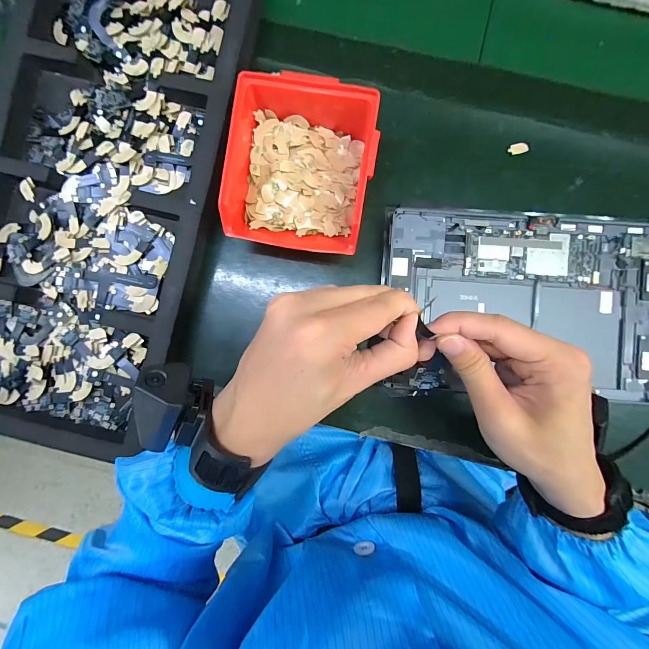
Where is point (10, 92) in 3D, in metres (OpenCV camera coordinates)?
(-0.298, -0.220, 0.301)

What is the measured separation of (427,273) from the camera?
299 millimetres

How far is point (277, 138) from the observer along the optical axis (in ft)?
0.991

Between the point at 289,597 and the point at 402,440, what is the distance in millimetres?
158

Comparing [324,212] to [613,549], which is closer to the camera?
[613,549]

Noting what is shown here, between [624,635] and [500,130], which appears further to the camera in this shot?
[500,130]

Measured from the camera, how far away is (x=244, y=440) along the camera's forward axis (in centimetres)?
19.1

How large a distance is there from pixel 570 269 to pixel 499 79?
0.209 m

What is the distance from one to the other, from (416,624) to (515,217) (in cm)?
33.3

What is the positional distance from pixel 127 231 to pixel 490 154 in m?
0.374

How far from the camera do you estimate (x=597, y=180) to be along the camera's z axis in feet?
1.048

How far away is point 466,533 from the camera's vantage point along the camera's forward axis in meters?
0.299

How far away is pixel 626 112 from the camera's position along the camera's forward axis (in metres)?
0.303

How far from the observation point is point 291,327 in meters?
0.158

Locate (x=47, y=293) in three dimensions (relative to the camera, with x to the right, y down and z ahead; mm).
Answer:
(-272, -31, 312)

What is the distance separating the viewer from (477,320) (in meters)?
0.194

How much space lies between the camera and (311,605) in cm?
22.1

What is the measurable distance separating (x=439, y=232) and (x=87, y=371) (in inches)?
14.17

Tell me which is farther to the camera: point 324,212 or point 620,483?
point 324,212

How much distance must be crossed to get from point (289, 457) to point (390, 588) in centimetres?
23.1

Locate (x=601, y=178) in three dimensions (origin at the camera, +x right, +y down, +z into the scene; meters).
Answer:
(0.279, -0.147, 0.319)
